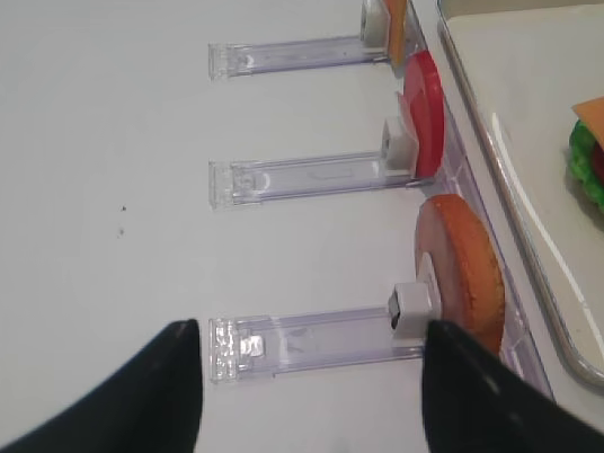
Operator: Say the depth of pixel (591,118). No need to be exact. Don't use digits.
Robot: three hundred fifty-two millimetres
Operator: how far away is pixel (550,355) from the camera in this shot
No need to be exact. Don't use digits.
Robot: three hundred thirteen millimetres
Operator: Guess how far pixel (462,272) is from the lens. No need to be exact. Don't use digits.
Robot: two hundred fifty millimetres
